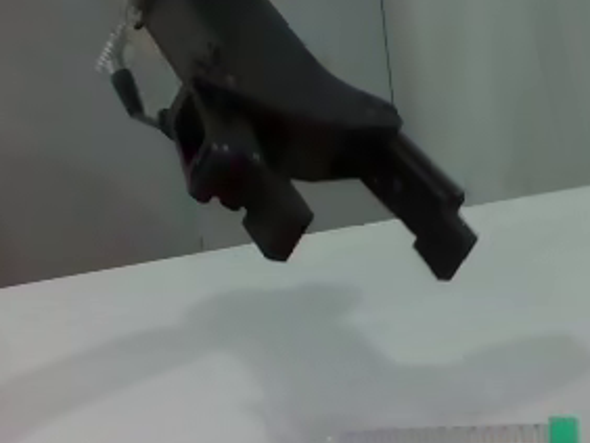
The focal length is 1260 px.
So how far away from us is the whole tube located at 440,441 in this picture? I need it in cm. 54.8cm
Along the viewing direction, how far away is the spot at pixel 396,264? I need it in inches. 31.4in
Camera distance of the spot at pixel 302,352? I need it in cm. 68.1cm
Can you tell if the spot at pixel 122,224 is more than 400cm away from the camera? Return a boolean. false
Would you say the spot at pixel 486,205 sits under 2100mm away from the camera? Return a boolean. true
